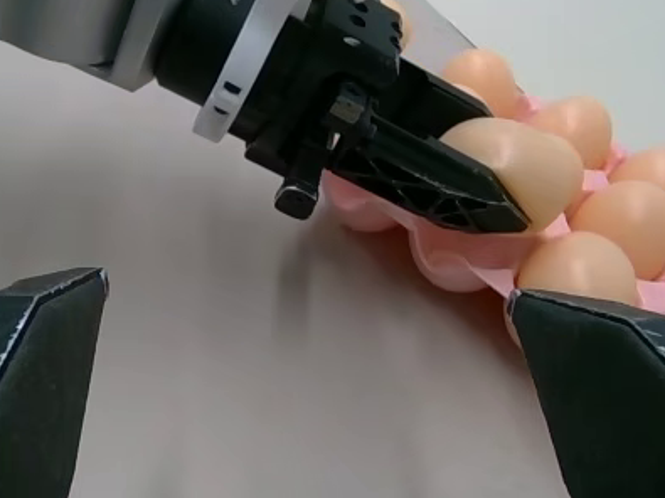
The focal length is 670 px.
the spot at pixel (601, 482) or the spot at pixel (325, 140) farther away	spot at pixel (325, 140)
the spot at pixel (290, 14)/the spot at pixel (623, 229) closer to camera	spot at pixel (290, 14)
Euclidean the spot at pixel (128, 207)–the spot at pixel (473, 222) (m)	0.138
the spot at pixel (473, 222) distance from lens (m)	0.243
